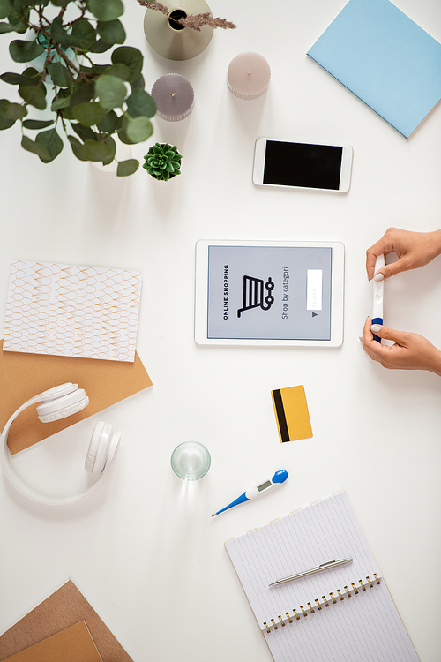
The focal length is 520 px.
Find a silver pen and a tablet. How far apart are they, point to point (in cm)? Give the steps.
Silver pen: at (312, 570), depth ≈ 83.6 cm
Tablet: at (269, 293), depth ≈ 84.2 cm
Gap in the image plane ≈ 45.1 cm
Depth gap = 84.2 - 83.6 = 0.6 cm
Distance = √(gap in the image plane² + depth gap²) = √(45.1² + 0.6²) = 45.1 cm
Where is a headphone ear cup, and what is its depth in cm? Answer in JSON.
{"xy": [63, 406], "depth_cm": 78.2}
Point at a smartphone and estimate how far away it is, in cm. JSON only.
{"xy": [302, 165], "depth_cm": 83.0}
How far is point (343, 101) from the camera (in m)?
0.83
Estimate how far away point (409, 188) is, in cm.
84.4
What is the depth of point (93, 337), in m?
0.83
